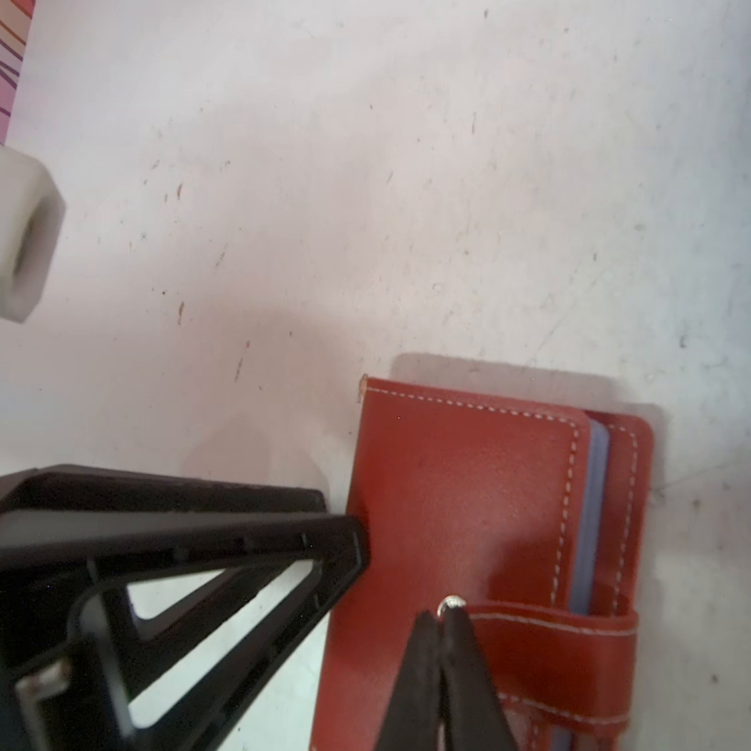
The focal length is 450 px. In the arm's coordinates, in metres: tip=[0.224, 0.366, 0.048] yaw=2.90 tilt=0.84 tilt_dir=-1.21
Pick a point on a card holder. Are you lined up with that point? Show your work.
Card holder: pixel (466, 490)
Going straight down, the gripper lands at: (497, 594)
Error right in the image ≈ 0.002 m
Error up in the image ≈ 0.026 m
Image right, in the arm's axes = (cos(yaw), sin(yaw)) = (cos(2.90), sin(2.90)) = (-0.971, 0.239)
Image up, in the arm's axes = (-sin(yaw), cos(yaw)) = (-0.239, -0.971)
Move = error right × image right + error up × image up = 0.002 × (-0.971, 0.239) + 0.026 × (-0.239, -0.971) = (-0.008, -0.025) m
Target = tip + move = (0.224, 0.366) + (-0.008, -0.025) = (0.216, 0.341) m
Length of the move = √((-0.008)² + (-0.025)²) = 0.026 m
Lined up (within 0.02 m)? 0.026 ≥ 0.02, so no
